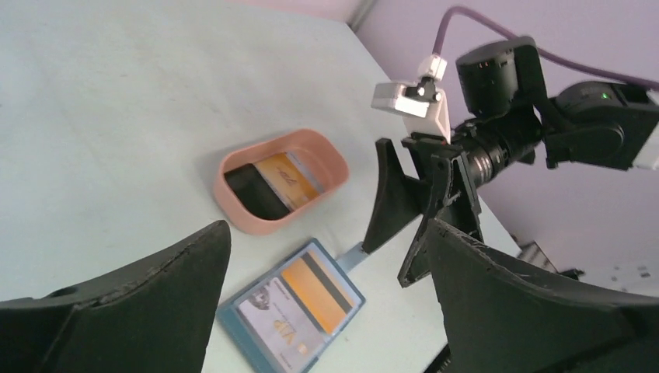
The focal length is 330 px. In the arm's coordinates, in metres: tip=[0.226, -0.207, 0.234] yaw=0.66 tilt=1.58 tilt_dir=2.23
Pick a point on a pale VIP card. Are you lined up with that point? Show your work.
Pale VIP card: at (291, 337)
Spot straight below the gripper: (201, 347)
Error right in the picture ≈ 0.084 m
Error up in the picture ≈ 0.018 m
Picture right, in the arm's axes = (cos(yaw), sin(yaw)) = (cos(0.66), sin(0.66)) = (0.790, 0.613)
Picture up, in the arm's axes = (-sin(yaw), cos(yaw)) = (-0.613, 0.790)
Move = error right * picture right + error up * picture up = 0.084 * (0.790, 0.613) + 0.018 * (-0.613, 0.790) = (0.055, 0.066) m
New position = tip + move = (0.226, -0.207) + (0.055, 0.066) = (0.281, -0.141) m
Distance to move = sqrt(0.055^2 + 0.066^2) = 0.086 m
Lined up (within 0.02 m)? 0.086 >= 0.02, so no
